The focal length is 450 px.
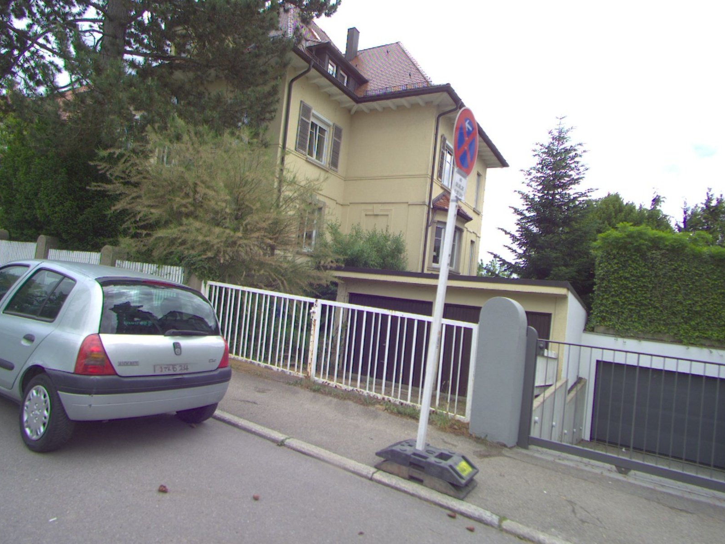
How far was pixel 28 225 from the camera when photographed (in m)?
11.6

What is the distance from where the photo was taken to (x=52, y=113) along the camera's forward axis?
8.49 metres

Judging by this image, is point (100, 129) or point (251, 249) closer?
point (251, 249)

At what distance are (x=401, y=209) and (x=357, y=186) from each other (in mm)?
2313

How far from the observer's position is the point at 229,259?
812 cm

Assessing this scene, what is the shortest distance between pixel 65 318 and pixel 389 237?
13863 millimetres

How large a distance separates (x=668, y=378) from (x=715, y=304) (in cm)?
240

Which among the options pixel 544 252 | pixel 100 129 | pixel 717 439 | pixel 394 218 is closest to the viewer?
pixel 100 129

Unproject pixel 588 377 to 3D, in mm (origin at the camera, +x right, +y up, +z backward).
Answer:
(7048, -3175, -13753)

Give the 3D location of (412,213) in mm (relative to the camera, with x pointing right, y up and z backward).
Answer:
(1917, 2170, -17236)

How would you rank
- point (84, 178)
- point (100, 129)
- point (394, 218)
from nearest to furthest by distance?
point (100, 129)
point (84, 178)
point (394, 218)

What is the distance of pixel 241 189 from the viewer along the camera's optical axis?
8712 millimetres

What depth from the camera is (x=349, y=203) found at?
18.7m

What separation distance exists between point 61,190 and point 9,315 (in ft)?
25.5

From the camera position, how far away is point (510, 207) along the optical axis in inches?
757

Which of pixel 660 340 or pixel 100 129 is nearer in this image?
pixel 100 129

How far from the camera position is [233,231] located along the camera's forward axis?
27.7 ft

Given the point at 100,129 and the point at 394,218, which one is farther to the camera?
the point at 394,218

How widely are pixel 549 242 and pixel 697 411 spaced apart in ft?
22.9

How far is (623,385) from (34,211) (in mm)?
16832

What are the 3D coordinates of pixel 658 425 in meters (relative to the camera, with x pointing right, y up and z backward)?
(8.74, -4.36, -12.96)

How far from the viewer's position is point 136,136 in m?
9.08

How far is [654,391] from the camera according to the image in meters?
13.1
